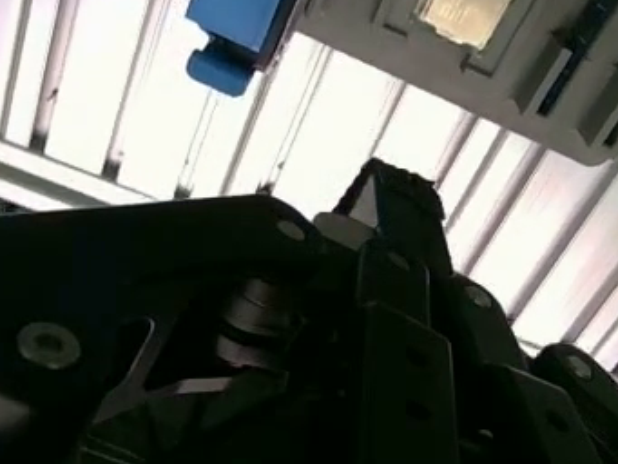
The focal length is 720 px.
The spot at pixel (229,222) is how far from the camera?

around 108 mm

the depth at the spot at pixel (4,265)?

around 81 mm

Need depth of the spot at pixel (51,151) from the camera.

around 390 mm

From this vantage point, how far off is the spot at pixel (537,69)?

around 326 mm

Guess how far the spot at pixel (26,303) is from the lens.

around 78 mm

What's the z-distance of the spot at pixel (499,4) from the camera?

around 310 mm

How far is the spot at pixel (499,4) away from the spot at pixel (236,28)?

around 167 mm

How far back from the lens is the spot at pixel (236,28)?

around 186 mm

